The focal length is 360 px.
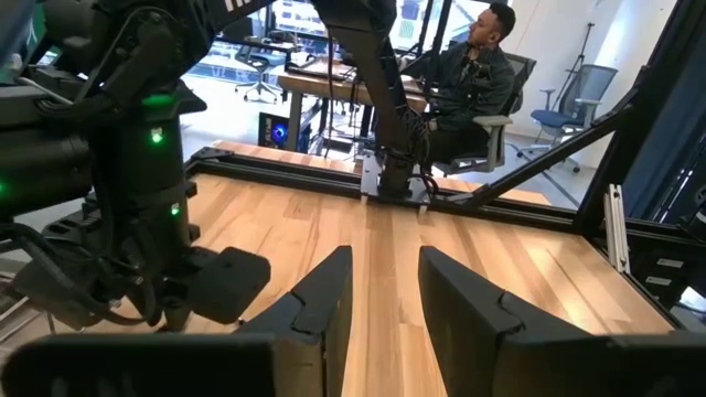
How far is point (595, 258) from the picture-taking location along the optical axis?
590 mm

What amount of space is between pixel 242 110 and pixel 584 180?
3616 millimetres

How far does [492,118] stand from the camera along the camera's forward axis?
1928 mm

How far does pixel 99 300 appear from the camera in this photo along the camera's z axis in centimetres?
22.8

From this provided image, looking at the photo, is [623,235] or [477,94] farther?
[477,94]

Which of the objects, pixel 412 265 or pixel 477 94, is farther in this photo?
pixel 477 94

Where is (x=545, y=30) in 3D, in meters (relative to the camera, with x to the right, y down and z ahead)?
(1.866, -1.684, 3.472)

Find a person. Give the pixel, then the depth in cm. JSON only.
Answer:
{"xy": [474, 66], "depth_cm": 186.1}

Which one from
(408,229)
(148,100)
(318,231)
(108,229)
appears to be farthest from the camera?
(408,229)

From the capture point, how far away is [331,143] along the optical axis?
275.7 centimetres

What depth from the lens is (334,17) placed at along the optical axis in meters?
0.375

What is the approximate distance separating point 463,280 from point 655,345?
0.150ft

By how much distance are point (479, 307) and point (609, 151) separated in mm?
668

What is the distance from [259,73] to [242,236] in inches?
145.23

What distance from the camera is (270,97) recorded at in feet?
12.814

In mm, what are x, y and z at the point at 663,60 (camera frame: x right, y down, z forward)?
(454, -209, 521)

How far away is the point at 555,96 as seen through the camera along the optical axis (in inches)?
143.09

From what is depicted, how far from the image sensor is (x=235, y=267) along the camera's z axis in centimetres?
26.5
